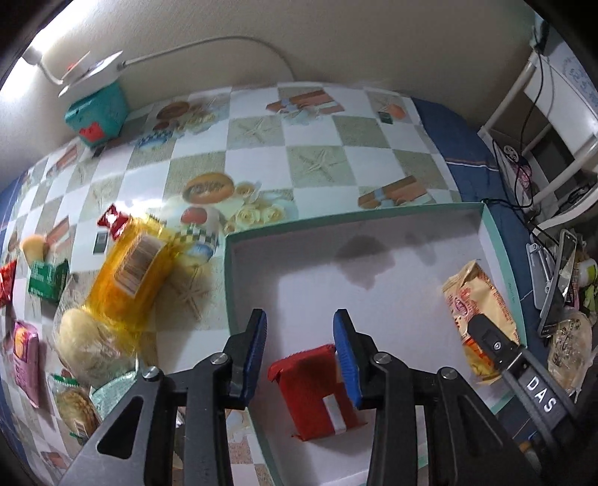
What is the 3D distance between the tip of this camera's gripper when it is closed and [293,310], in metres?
0.046

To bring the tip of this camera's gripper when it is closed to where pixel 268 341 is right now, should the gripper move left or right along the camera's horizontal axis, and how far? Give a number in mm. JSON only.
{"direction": "left", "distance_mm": 22}

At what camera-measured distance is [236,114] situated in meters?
0.246

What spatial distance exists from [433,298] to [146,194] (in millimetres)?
310

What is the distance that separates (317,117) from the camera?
25.5 cm

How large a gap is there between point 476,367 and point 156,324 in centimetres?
26.5

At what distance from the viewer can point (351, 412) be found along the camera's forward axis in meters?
0.130

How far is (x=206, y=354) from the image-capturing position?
0.160 m

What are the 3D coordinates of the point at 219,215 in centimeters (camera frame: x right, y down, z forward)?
(-7.2, -3.8, 19.9)

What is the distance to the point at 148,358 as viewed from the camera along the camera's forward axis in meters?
0.151

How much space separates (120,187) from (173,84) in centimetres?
18.6

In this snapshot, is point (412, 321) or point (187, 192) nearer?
point (412, 321)

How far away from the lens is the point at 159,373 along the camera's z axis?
0.209ft

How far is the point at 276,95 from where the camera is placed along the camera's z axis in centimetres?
25.9

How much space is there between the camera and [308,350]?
0.510 feet

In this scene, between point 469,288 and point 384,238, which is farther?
point 384,238

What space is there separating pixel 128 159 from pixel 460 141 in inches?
20.09

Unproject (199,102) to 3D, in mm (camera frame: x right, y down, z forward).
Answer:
(-140, -218, 251)

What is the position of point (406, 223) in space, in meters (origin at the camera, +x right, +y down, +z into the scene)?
(0.106, -0.032, 0.205)

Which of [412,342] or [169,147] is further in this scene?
[169,147]

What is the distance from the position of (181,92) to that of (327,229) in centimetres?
31.9

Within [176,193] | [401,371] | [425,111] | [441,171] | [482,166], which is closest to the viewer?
[401,371]

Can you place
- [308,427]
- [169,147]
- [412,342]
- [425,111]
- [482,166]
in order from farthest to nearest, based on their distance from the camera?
[425,111] → [482,166] → [169,147] → [412,342] → [308,427]

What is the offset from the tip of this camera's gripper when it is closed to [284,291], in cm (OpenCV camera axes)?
(-1.0, -0.7, 5.0)

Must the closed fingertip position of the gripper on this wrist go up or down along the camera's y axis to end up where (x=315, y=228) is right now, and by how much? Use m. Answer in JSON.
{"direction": "up", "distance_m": 0.058}

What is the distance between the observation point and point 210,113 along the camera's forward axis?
246 millimetres
